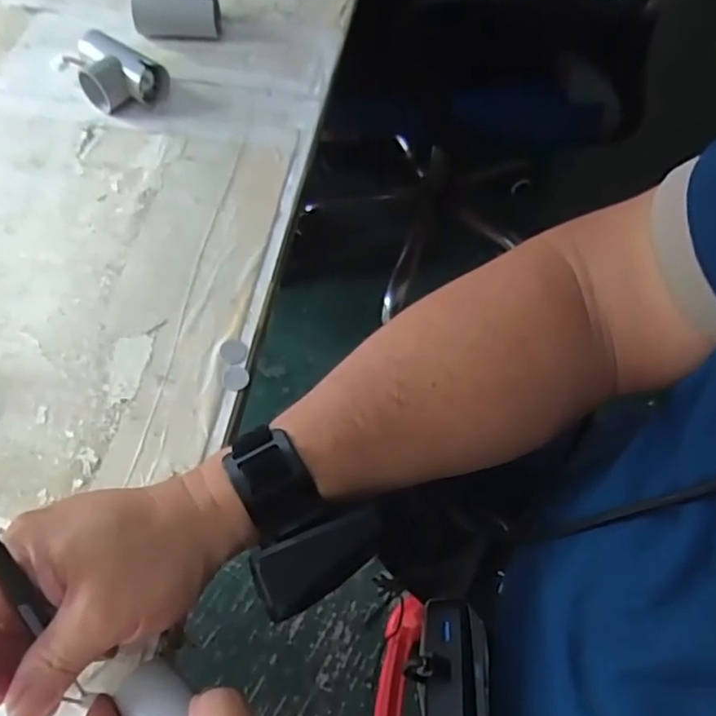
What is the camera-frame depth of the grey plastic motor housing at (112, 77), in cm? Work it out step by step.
Edge pixels: (83, 35), (153, 102)
Real span parallel to the image plane ≈ 8.2 cm
Span in pixels = √((153 − 83)² + (102 − 35)²) = 97 px
Focal length ≈ 610 px
Distance = focal length × real span / span in pixels = 610 × 8.2 / 97 = 51.6 cm
